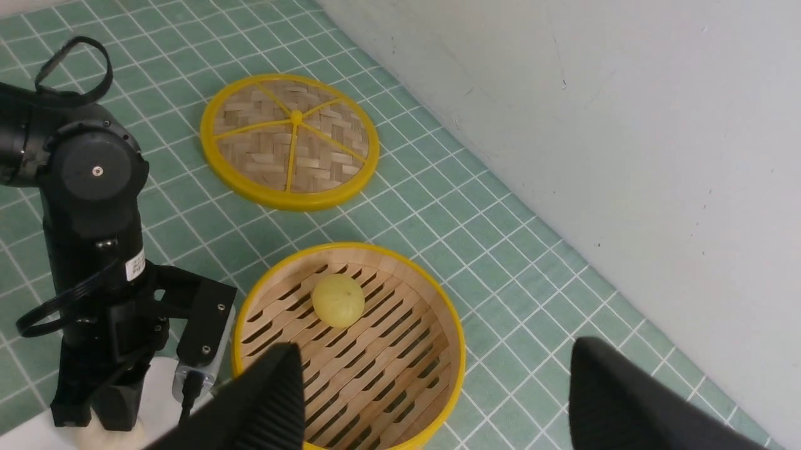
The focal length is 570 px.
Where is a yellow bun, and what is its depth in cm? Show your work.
Pixel: (338, 294)
Edge pixels: (338, 274), (338, 327)
Apparent size = 327 - 274 = 53 px
True size ~ 5.4 cm
Depth = focal length * true size / apparent size = 570 * 5.4 / 53 = 58.1 cm
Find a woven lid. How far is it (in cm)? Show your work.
Pixel: (288, 133)
Edge pixels: (202, 132), (378, 152)
Apparent size = sqrt((378 - 202)**2 + (152 - 132)**2) = 177 px
True size ~ 22.3 cm
Depth = focal length * true size / apparent size = 570 * 22.3 / 177 = 71.8 cm
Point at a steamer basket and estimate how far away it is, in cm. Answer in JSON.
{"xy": [385, 364], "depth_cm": 57.9}
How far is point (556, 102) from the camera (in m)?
0.691
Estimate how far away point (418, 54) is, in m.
0.833
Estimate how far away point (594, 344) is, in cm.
11.0
